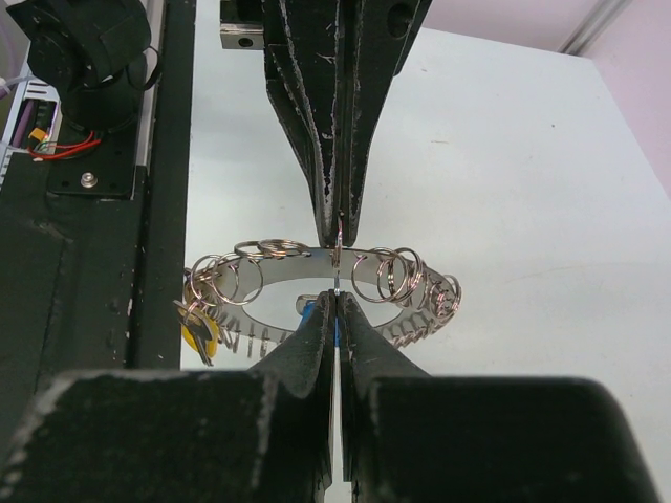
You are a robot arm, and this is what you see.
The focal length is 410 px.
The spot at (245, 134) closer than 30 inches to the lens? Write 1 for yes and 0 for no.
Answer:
1
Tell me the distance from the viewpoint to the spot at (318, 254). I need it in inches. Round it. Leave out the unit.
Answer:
7
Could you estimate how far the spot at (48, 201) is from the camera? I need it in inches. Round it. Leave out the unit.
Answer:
15
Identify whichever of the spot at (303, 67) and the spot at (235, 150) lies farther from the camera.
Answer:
spot at (235, 150)
